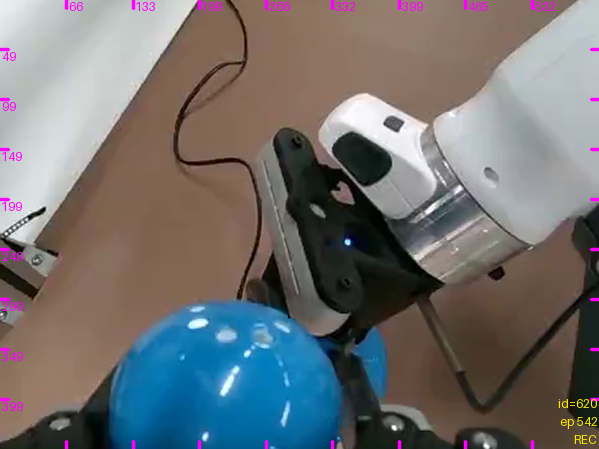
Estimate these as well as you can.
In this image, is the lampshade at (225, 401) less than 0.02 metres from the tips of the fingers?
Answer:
No.
